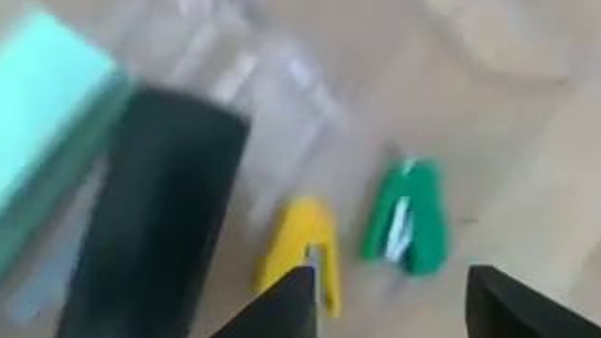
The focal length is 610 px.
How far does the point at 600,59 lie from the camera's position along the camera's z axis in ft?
0.77

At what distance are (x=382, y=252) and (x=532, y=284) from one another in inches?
2.41

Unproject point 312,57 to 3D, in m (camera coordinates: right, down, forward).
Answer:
(0.005, -0.039, 0.216)

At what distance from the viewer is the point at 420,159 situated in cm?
21.9

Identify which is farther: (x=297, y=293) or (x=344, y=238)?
(x=344, y=238)

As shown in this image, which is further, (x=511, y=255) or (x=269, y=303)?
(x=511, y=255)

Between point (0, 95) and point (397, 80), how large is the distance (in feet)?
0.42

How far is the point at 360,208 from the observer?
215 mm

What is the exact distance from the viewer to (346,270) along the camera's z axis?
0.21 metres

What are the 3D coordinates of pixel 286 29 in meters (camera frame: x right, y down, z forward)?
(-0.005, -0.049, 0.215)

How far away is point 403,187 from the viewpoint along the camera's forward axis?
20.6 cm

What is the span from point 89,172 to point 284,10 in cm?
8.5

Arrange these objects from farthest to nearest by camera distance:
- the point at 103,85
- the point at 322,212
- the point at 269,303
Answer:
1. the point at 322,212
2. the point at 103,85
3. the point at 269,303

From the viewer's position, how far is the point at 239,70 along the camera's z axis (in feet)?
0.69

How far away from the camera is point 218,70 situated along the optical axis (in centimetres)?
21.0

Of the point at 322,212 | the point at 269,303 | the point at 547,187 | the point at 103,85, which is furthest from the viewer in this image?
the point at 547,187

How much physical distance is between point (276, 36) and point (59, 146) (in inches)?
3.32

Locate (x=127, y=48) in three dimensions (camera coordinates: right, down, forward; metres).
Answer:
(-0.057, -0.040, 0.206)

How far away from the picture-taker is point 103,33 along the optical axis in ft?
0.67

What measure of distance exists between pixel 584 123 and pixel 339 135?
0.10 metres

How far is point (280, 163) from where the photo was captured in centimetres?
21.1

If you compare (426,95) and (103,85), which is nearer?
(103,85)
